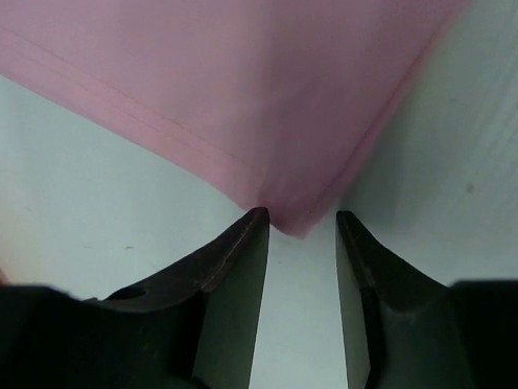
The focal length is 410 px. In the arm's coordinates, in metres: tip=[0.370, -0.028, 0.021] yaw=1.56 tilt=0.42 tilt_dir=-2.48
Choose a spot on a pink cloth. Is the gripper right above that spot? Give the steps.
Pink cloth: at (249, 45)
Where the gripper would land: (306, 209)
Error right in the image: about -0.016 m
Error up in the image: about 0.061 m
Image right, in the arm's axes = (cos(yaw), sin(yaw)) = (cos(1.56), sin(1.56)) = (0.011, 1.000)
Image up, in the arm's axes = (-sin(yaw), cos(yaw)) = (-1.000, 0.011)
Move = error right * image right + error up * image up = -0.016 * (0.011, 1.000) + 0.061 * (-1.000, 0.011) = (-0.061, -0.015) m
Target = tip + move = (0.370, -0.028) + (-0.061, -0.015) = (0.309, -0.043) m
Length of the move = sqrt((-0.061)^2 + (-0.015)^2) = 0.063 m
Lined up (within 0.02 m)? 0.063 >= 0.02, so no
